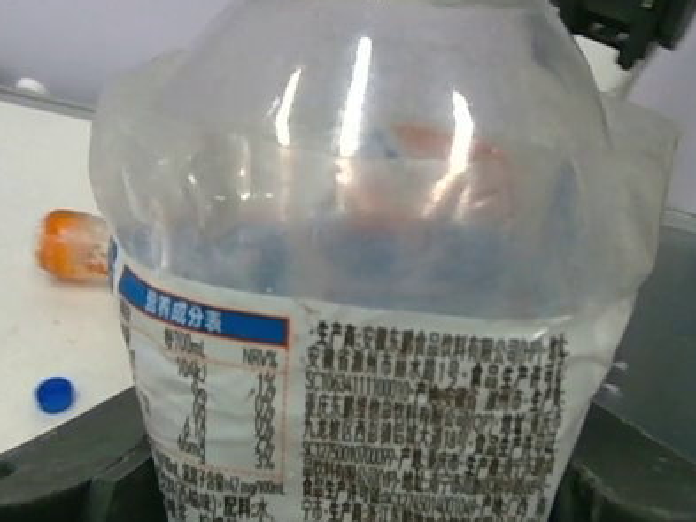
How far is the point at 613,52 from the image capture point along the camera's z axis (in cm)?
49.2

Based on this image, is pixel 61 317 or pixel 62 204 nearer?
pixel 61 317

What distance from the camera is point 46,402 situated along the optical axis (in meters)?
0.66

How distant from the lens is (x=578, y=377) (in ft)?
0.22

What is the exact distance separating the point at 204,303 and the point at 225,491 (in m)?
0.02

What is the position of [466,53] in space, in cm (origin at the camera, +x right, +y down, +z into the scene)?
(1.0, -1.8, 6.6)

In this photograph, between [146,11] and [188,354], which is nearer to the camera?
[188,354]

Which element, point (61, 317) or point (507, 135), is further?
point (61, 317)

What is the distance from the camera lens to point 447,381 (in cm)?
6.5

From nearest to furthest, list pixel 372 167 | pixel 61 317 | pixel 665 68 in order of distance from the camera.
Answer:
pixel 372 167 < pixel 61 317 < pixel 665 68

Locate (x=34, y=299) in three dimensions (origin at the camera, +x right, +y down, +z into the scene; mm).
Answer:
(-296, 37, 750)

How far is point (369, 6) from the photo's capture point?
2.66 inches

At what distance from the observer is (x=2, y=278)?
76.7 centimetres

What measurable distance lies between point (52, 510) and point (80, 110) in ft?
3.36

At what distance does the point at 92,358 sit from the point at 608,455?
67.8 cm

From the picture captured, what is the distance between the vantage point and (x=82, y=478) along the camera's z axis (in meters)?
0.07

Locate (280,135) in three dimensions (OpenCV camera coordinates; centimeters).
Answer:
(-0.5, -1.1, 6.5)

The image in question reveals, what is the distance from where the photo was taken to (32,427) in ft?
2.13

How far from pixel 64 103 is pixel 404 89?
104.6cm

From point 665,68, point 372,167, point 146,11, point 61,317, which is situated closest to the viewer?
point 372,167

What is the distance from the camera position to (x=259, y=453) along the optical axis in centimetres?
7.0
